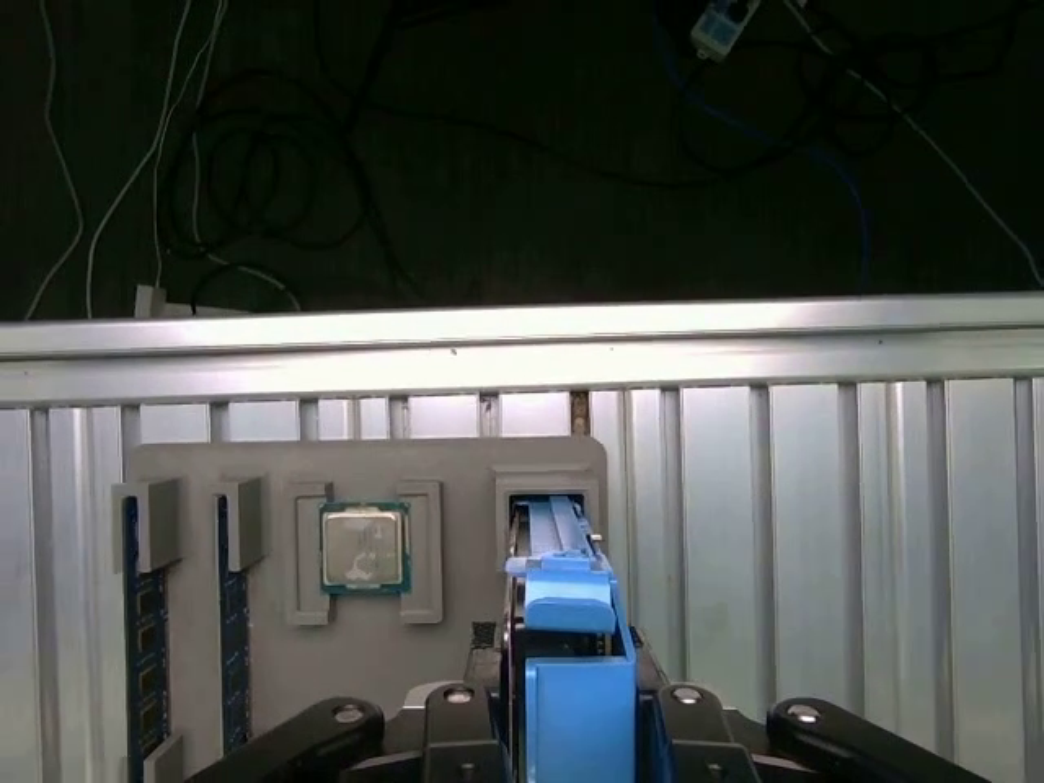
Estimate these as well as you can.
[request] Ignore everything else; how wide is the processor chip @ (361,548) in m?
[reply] 0.036
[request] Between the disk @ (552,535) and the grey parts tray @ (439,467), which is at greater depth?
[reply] grey parts tray
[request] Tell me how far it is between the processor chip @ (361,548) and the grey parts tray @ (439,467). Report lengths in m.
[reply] 0.047
